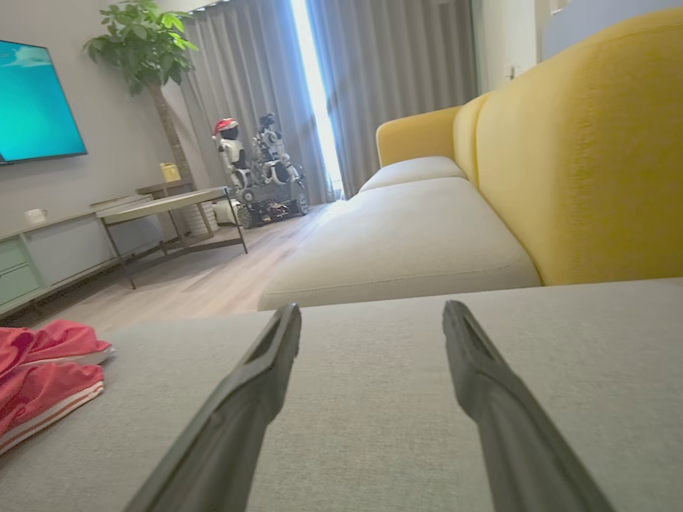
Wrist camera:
Seen from the camera, of the low table at (x=159, y=207) and point (x=184, y=234) the further one is point (x=184, y=234).
Seen from the camera, of point (x=399, y=64) and point (x=374, y=202) the further one is point (x=399, y=64).
Seen from the camera, of point (x=36, y=145) and point (x=286, y=207) the further one is point (x=286, y=207).
The camera sees point (x=47, y=178) at a depth of 246 cm.
The distance of the low table at (x=159, y=207) from point (x=184, y=234) is about 117 cm.
The camera depth at point (x=192, y=196) is 234 cm.
Straight-line distance, point (x=192, y=196) to point (x=399, y=64): 238 cm.
